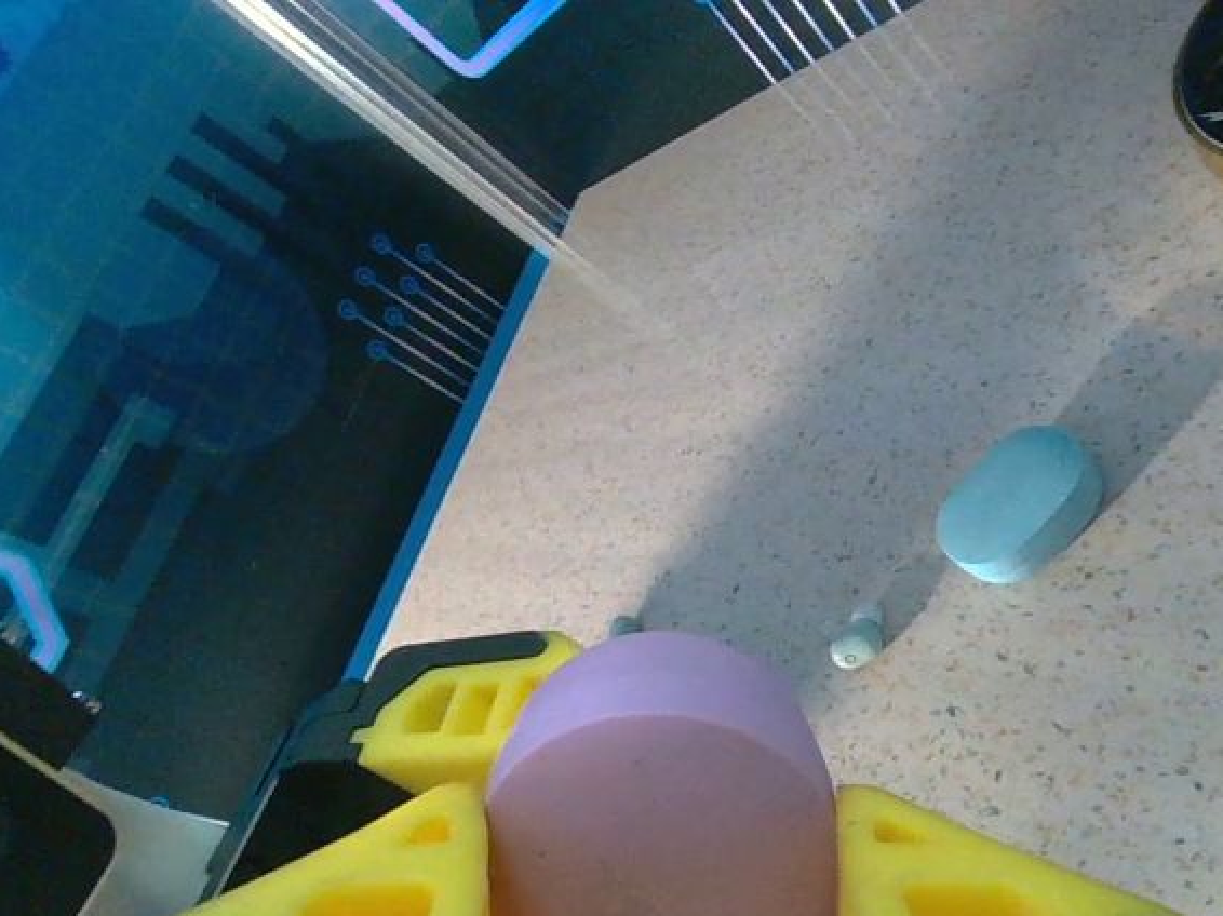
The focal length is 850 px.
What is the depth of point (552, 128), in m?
0.772
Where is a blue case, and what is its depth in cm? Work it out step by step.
Pixel: (1020, 502)
Edges: (959, 567), (1081, 444)
Apparent size = sqrt((1081 - 959)**2 + (567 - 444)**2) = 173 px
Physical size ~ 5.8 cm
Depth = focal length * physical size / apparent size = 850 * 5.8 / 173 = 28.5 cm
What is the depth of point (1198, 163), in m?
0.332
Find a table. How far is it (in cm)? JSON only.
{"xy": [999, 260], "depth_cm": 38.8}
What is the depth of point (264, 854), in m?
0.148
